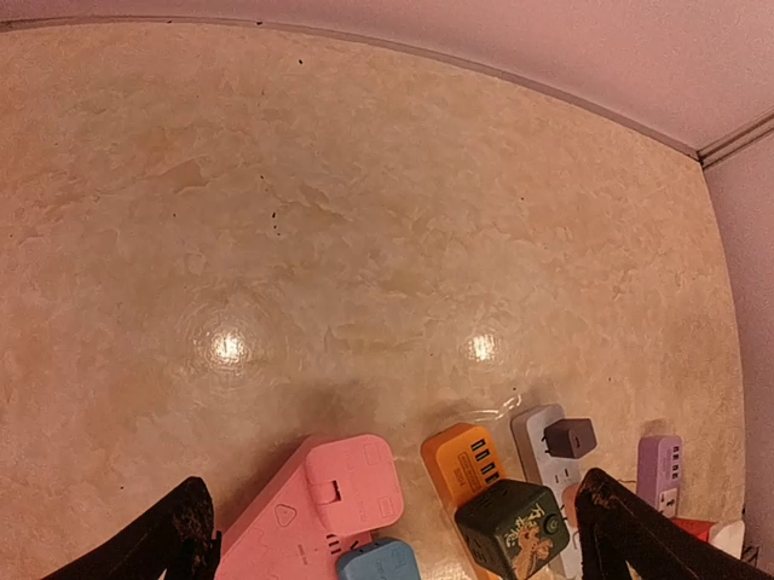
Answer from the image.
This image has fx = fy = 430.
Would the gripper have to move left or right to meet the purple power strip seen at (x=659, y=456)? right
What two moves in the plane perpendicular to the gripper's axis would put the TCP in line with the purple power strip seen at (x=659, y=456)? right 11.5 inches, then down 9.3 inches
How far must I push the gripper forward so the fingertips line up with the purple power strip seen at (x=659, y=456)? approximately 7.6 inches
